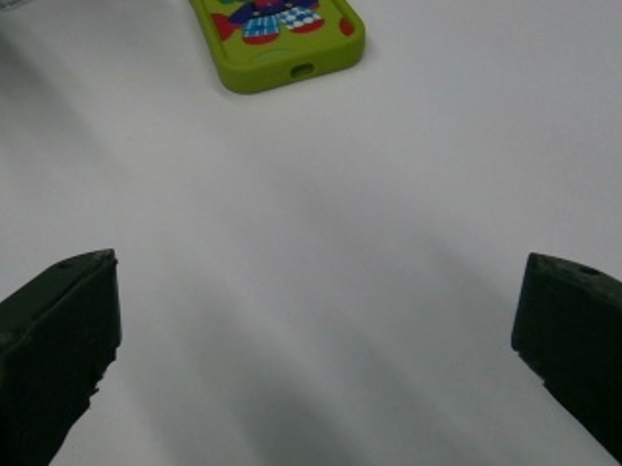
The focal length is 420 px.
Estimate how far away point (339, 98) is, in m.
0.198
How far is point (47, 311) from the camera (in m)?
0.065
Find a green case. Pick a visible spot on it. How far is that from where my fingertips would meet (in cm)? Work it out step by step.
Where the fingertips would meet: pixel (307, 257), depth ~ 11.2 cm
Green case: pixel (280, 41), depth ~ 20.5 cm
Forward = object depth - fingertip depth = 20.5 - 11.2 = 9.3 cm
Right of the fingertips ~ -0.5 cm
Down from the fingertips ~ -10.0 cm
Straight-line distance = sqrt(forward**2 + right**2 + down**2) = sqrt(9.3**2 + (-0.5)**2 + (-10.0)**2) = 13.7 cm
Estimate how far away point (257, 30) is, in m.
0.212
